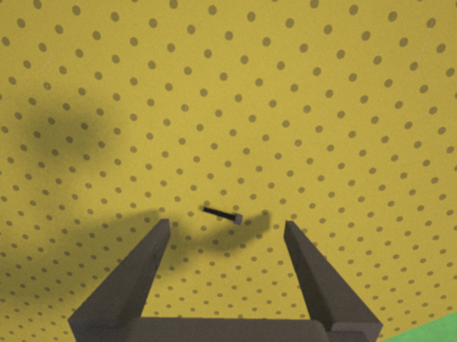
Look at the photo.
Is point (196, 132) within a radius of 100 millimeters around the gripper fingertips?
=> Yep.
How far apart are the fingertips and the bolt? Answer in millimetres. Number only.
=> 12
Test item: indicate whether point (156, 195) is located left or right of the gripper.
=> left
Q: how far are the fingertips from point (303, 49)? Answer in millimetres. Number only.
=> 118
